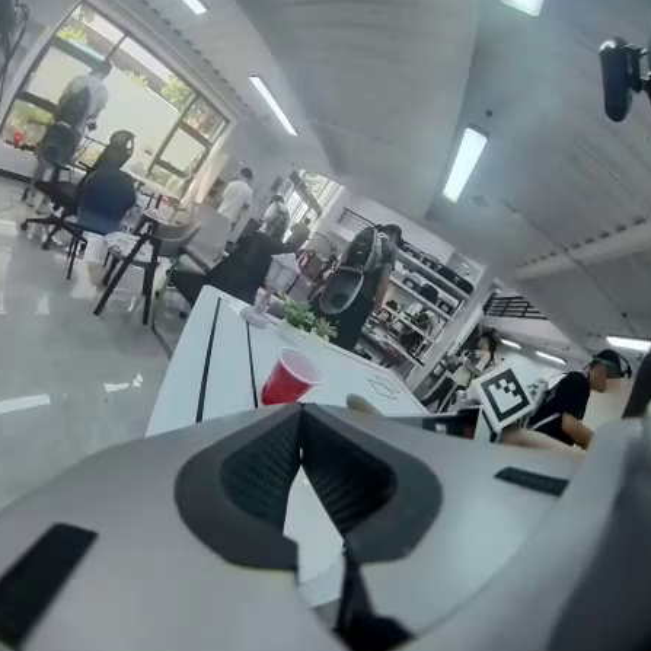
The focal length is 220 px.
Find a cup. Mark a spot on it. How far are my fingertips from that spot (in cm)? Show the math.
Where the fingertips would meet: at (312, 400), depth ≈ 11.0 cm
Cup: at (292, 376), depth ≈ 27.1 cm
Forward = object depth - fingertip depth = 27.1 - 11.0 = 16.1 cm
Right of the fingertips ≈ -1.5 cm
Down from the fingertips ≈ 4.5 cm
Straight-line distance = √(forward² + right² + down²) = √(16.1² + (-1.5)² + 4.5²) = 16.8 cm
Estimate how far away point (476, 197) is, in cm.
211.2
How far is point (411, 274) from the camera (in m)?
3.236
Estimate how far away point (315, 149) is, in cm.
351.7
